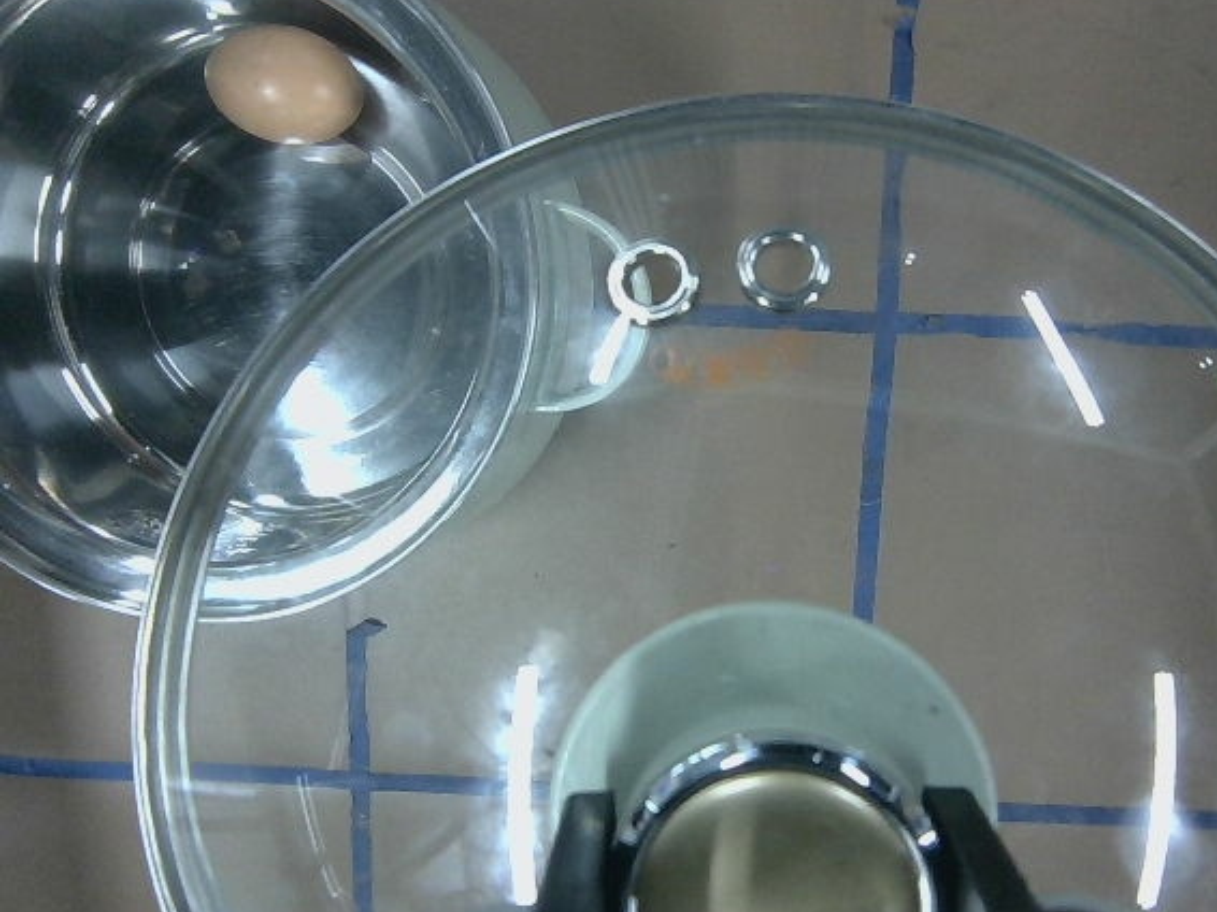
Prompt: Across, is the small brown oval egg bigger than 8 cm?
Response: no

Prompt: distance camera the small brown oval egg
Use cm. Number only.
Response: 36.4

